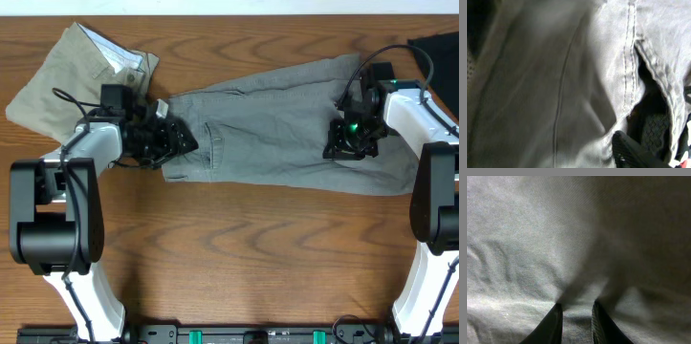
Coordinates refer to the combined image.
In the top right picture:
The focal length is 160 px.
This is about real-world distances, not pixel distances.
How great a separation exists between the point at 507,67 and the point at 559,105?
0.148 feet

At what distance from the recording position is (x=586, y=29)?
0.110m

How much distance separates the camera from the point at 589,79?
0.121 metres

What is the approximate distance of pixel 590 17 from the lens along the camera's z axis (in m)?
0.109

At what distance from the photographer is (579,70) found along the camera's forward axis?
4.54 inches

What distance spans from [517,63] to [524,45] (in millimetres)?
10

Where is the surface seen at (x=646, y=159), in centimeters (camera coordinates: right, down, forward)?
(2.6, 2.9, 6.1)

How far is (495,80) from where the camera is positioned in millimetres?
75

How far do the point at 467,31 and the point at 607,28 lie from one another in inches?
3.69

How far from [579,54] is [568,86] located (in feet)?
0.079

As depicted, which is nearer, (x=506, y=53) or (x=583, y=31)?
(x=506, y=53)

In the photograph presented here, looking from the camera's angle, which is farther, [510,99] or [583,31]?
[583,31]

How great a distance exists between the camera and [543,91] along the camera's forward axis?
98 mm

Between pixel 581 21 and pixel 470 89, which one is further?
pixel 581 21

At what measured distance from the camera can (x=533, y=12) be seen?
3.17 inches

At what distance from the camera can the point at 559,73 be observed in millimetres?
104

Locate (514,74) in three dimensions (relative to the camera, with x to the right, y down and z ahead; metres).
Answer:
(-0.035, -0.005, 0.082)

